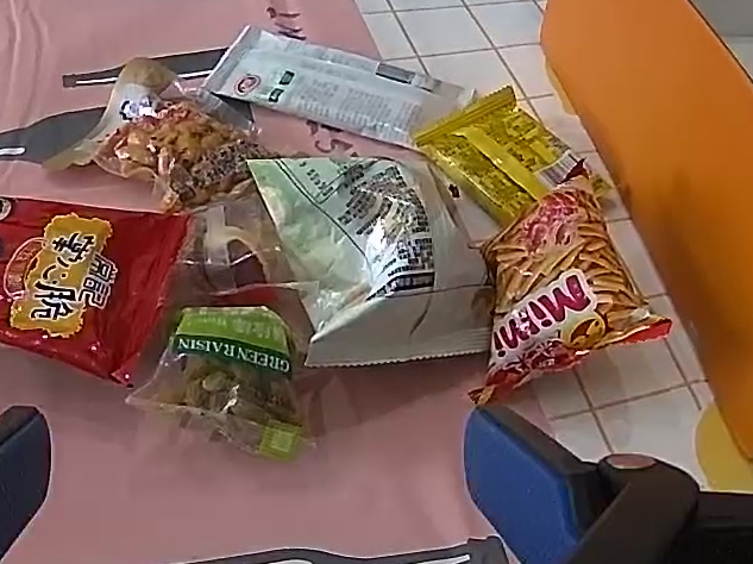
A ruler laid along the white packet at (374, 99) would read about 13.3 cm.
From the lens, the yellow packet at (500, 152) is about 44.2 cm away.
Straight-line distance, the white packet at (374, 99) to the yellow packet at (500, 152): 7.8 cm.
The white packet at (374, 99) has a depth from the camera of 47.9 cm.
